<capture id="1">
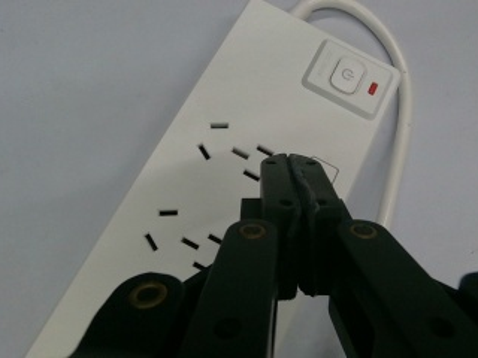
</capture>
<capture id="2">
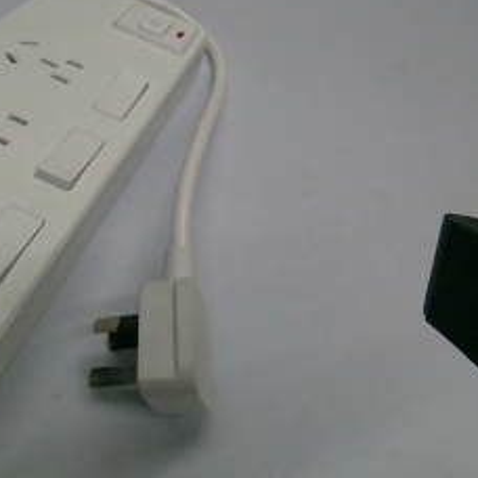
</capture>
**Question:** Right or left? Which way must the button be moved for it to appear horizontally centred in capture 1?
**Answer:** left

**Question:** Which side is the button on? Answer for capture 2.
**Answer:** left

